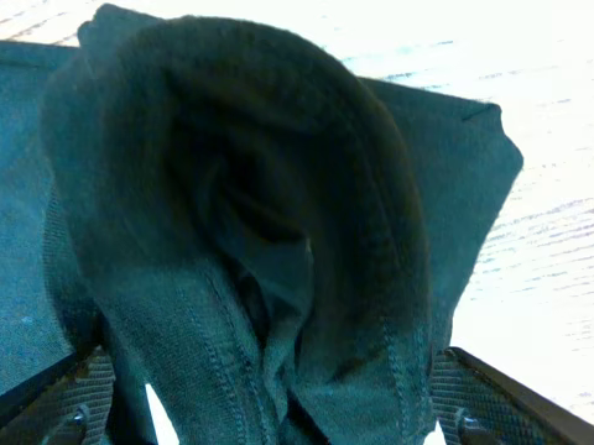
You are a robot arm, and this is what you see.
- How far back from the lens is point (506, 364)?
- approx. 18.0 cm
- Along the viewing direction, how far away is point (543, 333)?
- approx. 17.4 cm
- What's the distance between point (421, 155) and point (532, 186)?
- approx. 5.6 cm
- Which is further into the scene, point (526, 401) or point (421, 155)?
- point (421, 155)
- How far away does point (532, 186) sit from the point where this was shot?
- approx. 15.3 cm
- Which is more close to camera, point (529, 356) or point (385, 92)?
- point (385, 92)
